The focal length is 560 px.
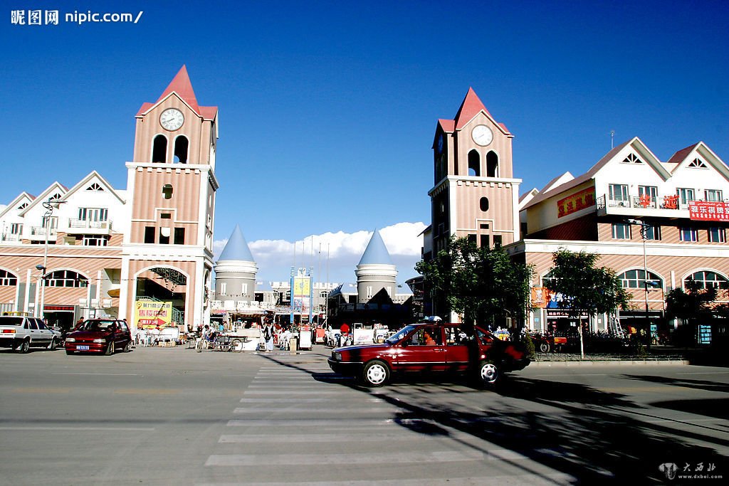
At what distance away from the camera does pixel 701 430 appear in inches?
344

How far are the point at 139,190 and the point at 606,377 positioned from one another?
132 feet

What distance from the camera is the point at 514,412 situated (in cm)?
1010

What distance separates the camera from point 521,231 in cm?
5488

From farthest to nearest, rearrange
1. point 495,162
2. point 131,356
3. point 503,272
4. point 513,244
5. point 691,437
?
1. point 495,162
2. point 513,244
3. point 503,272
4. point 131,356
5. point 691,437

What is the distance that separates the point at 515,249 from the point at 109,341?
29.3 m

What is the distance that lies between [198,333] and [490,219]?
84.6 ft

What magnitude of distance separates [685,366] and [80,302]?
43148 millimetres

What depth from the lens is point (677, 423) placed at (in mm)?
9289

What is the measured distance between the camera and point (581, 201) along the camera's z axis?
4525cm

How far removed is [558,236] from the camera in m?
48.6

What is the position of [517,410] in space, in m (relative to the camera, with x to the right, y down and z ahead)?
(2.80, 3.06, 10.26)

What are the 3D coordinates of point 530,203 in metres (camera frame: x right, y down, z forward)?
(15.79, -3.74, 53.66)

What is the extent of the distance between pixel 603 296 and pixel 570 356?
418cm

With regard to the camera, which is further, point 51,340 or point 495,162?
point 495,162

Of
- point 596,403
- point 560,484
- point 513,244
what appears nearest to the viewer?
point 560,484

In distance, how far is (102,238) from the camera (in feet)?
174

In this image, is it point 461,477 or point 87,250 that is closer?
point 461,477

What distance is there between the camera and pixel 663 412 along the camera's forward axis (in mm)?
10344

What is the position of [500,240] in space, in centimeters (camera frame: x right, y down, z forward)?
(1161, -18, 4812)

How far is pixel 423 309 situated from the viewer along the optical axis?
186ft

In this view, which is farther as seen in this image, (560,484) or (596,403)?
(596,403)

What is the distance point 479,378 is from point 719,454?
22.6ft
